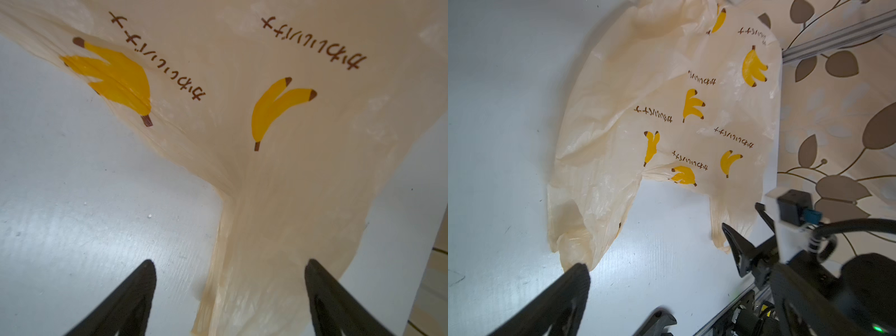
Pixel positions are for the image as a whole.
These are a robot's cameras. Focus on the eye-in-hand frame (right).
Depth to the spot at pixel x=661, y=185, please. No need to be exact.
34 cm.
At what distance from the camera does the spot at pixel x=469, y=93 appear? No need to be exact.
19 cm.
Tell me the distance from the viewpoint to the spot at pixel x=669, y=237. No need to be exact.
36 cm.
